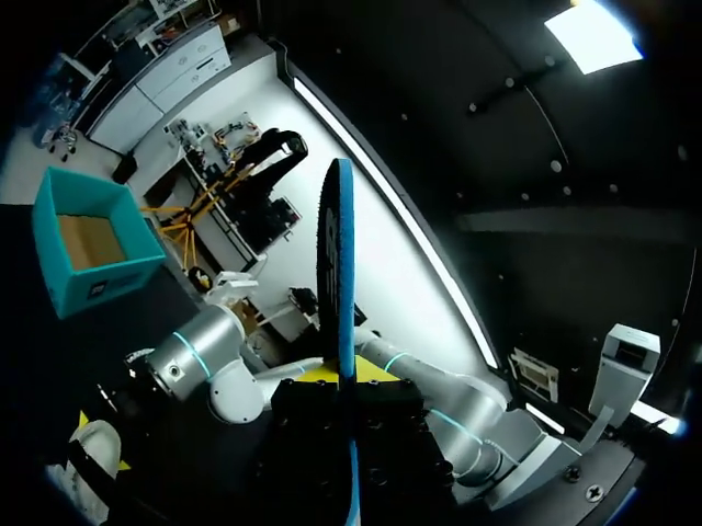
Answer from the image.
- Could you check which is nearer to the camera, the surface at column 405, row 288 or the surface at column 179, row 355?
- The surface at column 179, row 355.
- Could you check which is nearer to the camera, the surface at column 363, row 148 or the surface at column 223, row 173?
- The surface at column 223, row 173.
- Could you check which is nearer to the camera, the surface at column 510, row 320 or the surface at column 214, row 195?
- The surface at column 214, row 195.
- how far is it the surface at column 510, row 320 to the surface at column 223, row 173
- 4.96 m.
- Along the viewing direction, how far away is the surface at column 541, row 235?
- 1.88 m.
